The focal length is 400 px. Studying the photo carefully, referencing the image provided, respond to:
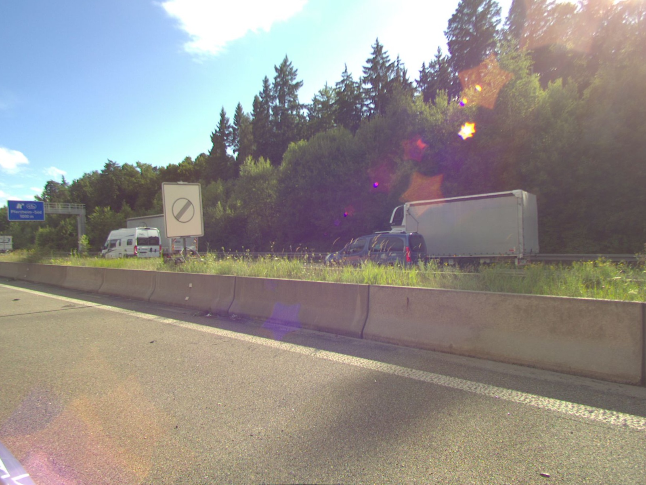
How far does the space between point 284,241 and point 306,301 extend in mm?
32164

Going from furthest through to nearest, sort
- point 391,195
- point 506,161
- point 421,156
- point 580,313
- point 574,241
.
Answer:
point 391,195
point 421,156
point 506,161
point 574,241
point 580,313

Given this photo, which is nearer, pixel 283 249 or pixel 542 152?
pixel 542 152

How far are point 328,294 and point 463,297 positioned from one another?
2.40 metres

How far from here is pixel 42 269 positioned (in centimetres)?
1735

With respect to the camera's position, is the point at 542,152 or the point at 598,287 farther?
the point at 542,152

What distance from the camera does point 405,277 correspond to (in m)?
7.15

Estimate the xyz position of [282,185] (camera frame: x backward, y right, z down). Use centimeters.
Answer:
(-3504, -352, -480)

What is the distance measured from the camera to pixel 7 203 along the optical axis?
58.5 metres

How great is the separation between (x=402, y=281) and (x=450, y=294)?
1.34 meters

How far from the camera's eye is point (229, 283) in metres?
8.99

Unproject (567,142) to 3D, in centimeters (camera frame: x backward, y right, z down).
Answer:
(-2260, 1338, -534)

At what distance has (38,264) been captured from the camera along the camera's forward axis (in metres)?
18.7

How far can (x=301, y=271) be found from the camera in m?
9.27

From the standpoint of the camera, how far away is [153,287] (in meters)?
11.3

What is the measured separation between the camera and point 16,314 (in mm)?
9187

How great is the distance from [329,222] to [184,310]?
23910 mm

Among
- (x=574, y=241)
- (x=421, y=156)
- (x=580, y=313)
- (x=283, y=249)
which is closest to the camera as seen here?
(x=580, y=313)

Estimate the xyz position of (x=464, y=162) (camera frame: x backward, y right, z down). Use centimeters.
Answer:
(-2610, 902, -498)

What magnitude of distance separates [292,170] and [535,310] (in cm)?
3201

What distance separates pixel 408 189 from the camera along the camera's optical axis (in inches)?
1158

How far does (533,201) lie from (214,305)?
12.6m

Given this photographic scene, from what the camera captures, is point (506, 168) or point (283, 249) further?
point (283, 249)
